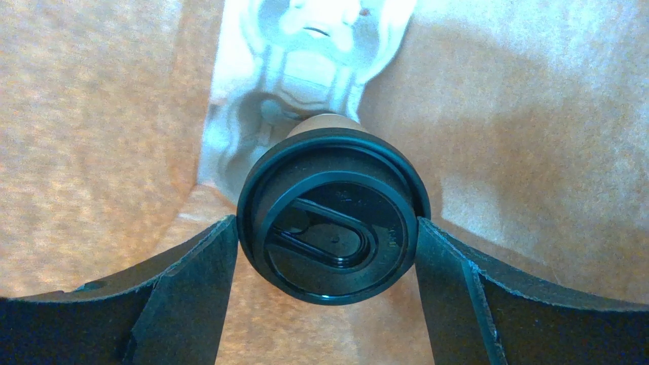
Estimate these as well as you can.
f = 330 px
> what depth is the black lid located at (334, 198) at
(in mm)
132
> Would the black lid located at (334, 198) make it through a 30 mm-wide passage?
No
